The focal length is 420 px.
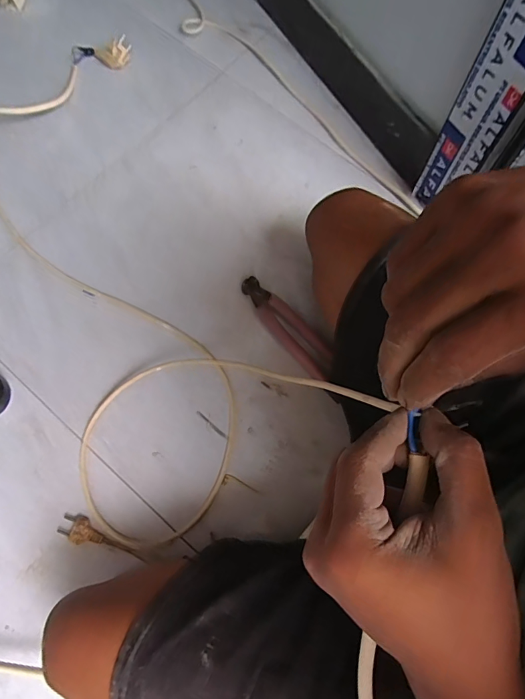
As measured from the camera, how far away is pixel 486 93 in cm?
52.1

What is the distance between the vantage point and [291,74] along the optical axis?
0.80 m

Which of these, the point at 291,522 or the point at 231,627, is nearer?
the point at 231,627

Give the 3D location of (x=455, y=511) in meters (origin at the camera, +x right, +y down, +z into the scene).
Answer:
(0.082, 0.069, 0.170)

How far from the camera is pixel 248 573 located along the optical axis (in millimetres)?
376

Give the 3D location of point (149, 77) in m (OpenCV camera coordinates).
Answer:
(-0.201, -0.475, 0.805)

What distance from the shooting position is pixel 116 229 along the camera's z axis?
688 millimetres

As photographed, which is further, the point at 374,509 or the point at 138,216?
the point at 138,216

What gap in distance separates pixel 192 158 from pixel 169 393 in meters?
0.40

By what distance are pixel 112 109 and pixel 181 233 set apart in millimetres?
276

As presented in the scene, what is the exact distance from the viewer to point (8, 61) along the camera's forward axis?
0.82 metres

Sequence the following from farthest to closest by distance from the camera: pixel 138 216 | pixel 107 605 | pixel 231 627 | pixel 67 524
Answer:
1. pixel 138 216
2. pixel 67 524
3. pixel 107 605
4. pixel 231 627

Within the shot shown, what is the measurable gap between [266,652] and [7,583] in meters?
0.37

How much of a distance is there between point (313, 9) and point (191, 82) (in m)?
0.23

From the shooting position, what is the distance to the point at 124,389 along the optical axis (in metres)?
0.56

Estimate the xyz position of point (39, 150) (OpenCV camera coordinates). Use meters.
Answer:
(-0.365, -0.319, 0.726)

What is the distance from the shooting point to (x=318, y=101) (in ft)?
2.54

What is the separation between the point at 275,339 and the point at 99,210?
0.36m

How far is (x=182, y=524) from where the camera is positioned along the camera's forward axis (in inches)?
20.27

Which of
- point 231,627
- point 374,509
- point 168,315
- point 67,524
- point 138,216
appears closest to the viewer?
point 374,509

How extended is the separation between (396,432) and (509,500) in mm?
202

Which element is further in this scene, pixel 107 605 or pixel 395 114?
pixel 395 114

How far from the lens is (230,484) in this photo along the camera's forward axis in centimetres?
53.7
